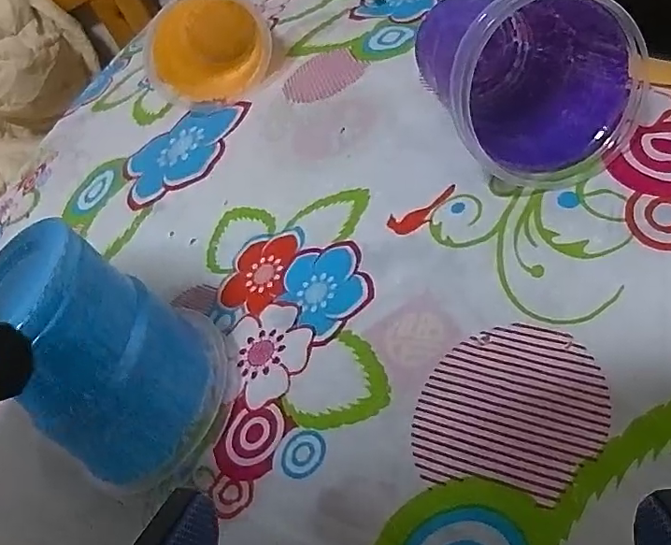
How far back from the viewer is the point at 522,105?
0.223m

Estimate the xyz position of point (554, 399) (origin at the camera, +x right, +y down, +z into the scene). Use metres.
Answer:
(0.062, 0.036, 0.151)

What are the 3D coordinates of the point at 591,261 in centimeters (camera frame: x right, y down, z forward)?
(8.3, -0.5, 17.6)

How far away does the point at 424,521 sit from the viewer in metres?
0.144

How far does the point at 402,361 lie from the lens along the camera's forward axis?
180mm

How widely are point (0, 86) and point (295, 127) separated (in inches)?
23.58

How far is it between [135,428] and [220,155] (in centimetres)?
17.8

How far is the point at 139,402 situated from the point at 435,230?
0.391 ft

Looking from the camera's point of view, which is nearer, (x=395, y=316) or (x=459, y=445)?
(x=459, y=445)

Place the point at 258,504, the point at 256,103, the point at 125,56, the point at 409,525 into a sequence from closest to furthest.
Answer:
the point at 409,525 → the point at 258,504 → the point at 256,103 → the point at 125,56

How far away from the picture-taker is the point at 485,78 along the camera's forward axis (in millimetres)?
234

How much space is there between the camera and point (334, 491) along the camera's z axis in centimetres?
16.1

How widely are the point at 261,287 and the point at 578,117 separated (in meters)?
0.142

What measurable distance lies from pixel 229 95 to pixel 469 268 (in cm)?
22.1

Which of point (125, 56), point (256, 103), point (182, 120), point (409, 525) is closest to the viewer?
point (409, 525)

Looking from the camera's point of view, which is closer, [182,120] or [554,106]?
[554,106]

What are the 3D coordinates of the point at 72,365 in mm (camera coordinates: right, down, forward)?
(-75, 24, 149)

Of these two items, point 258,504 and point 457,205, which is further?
point 457,205

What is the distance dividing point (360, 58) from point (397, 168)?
111mm

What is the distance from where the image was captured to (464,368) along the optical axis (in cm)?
17.0

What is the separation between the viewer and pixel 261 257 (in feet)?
0.776

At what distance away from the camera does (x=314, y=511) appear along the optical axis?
0.159m

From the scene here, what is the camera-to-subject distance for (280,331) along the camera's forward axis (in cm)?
20.8
